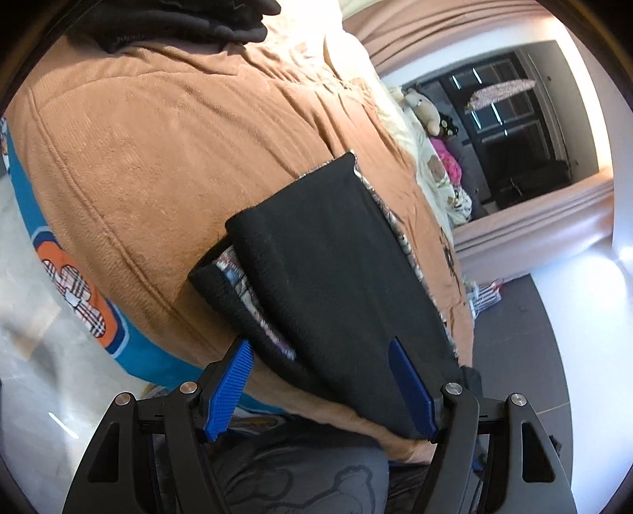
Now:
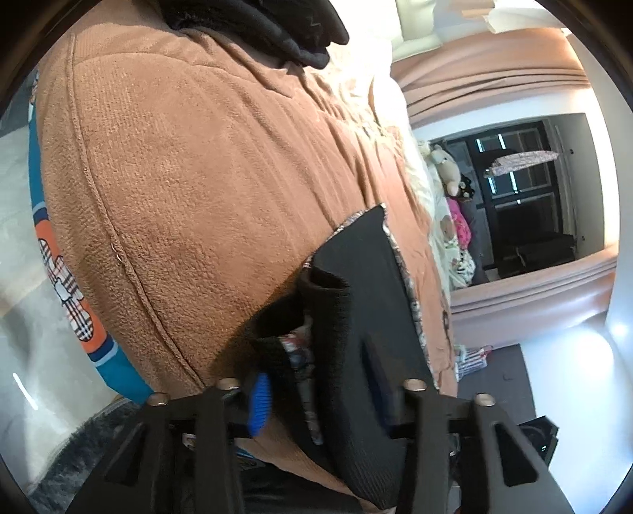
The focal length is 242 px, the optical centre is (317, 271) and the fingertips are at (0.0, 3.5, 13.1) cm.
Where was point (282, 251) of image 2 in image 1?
[238, 200]
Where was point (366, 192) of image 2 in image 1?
[331, 142]
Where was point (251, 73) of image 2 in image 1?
[191, 65]
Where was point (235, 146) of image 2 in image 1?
[185, 129]
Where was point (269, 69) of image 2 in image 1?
[208, 56]
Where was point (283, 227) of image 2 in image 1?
[236, 182]
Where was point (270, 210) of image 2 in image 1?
[222, 171]
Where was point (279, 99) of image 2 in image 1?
[222, 79]
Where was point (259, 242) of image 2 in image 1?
[215, 197]
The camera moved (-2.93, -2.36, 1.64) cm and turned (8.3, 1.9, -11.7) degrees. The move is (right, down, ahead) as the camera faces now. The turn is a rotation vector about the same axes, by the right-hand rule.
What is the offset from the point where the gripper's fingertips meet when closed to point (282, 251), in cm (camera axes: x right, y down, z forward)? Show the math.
Match in image 1: (238, 200)
Lens distortion: too large to triangulate
Depth by eye: about 14.7 cm
Right of the camera = (x - centre x) * depth / focal length = (282 - 317) * 14.7 / 242 = -2.1 cm
Down from the camera = (y - centre y) * depth / focal length = (251 - 271) * 14.7 / 242 = -1.2 cm
Offset = (right, down, depth) - fingertips = (-2.1, -1.2, 14.7) - (0.0, 3.5, 13.1) = (-2.1, -4.7, 1.6) cm
Would closing now pinch that exact spot? no
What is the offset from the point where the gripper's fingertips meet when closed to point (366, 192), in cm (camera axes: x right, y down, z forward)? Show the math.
Match in image 1: (331, 142)
Lens distortion: large, but it mostly cancels out here
Corrected for the turn = (331, 142) rotated by (-8.3, -1.9, 11.7) degrees = (343, 188)
Parallax in x = 343 - 366 = -23 px
Pixels from centre = 343 - 317 = 26 px
Depth = (focal length * move right - pixels from centre * move ahead) / parallax = (242 * (-2.93) - 26 * 1.64) / (-23) = (-709.06 - 42.64) / (-23) = -751.7 / (-23) = 32.7 cm
Right of the camera: about 7.1 cm
Down from the camera: about -11.3 cm
Offset = (right, down, depth) - fingertips = (7.1, -11.3, 32.7) - (0.0, 3.5, 13.1) = (7.1, -14.8, 19.6) cm
Would closing now pinch that exact spot? no
